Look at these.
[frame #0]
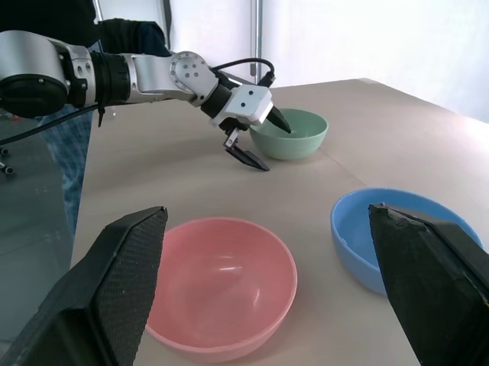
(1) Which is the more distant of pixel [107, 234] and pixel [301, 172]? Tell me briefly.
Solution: Pixel [301, 172] is the farther one.
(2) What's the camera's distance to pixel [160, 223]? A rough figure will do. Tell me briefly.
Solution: Pixel [160, 223] sits about 10 centimeters away.
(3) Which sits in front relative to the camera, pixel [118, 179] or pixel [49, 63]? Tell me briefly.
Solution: Should be pixel [49, 63].
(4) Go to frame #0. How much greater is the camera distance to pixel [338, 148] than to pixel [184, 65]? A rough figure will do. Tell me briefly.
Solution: The gap is 16 centimeters.
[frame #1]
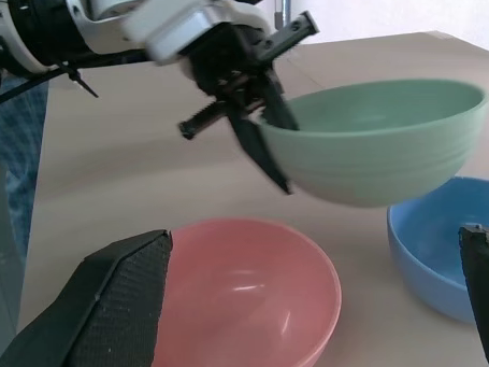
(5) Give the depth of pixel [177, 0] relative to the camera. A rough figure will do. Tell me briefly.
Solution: About 23 centimeters.
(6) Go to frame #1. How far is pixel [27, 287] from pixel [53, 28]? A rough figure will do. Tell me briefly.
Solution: 19 centimeters or so.
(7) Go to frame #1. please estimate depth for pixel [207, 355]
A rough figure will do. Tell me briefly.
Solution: It's 27 centimeters away.
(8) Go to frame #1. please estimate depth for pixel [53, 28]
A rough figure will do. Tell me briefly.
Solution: Pixel [53, 28] sits about 30 centimeters away.
